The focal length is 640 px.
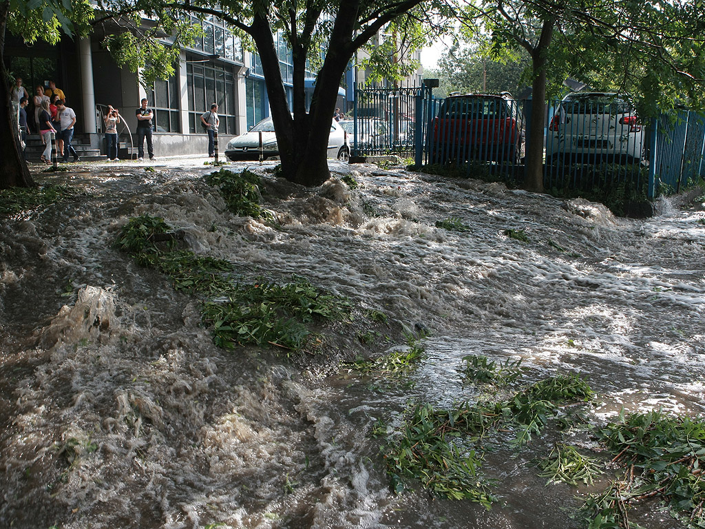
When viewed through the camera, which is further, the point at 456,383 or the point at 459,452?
the point at 456,383

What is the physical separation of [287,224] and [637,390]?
5.57m

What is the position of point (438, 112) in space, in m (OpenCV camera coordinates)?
(2.11, -3.74, 15.89)

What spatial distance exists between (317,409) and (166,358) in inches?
50.7

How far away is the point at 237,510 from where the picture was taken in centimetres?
348

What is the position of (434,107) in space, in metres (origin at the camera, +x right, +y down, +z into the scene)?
(2.05, -3.90, 16.06)

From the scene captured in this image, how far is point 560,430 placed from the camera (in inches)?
165

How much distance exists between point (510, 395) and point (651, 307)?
348 centimetres

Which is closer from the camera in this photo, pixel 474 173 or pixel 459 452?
pixel 459 452

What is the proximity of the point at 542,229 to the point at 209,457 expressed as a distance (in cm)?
844

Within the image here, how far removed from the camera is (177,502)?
355cm

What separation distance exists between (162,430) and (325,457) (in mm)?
1099

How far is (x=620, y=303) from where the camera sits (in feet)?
24.7

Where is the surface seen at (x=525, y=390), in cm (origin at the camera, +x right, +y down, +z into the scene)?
(128, 93, 477)

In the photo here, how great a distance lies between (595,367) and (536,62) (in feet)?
31.5

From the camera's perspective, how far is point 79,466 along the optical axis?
147 inches

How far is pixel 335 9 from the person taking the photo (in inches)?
468

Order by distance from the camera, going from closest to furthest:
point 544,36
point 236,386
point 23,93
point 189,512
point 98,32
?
point 189,512, point 236,386, point 544,36, point 23,93, point 98,32

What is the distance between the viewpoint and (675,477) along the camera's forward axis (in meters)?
3.51

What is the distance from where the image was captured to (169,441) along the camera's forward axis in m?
4.14

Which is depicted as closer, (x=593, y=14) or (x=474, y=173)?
(x=593, y=14)

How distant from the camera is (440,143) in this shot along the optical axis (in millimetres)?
15617

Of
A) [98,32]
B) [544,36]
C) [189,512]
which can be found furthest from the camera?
[98,32]
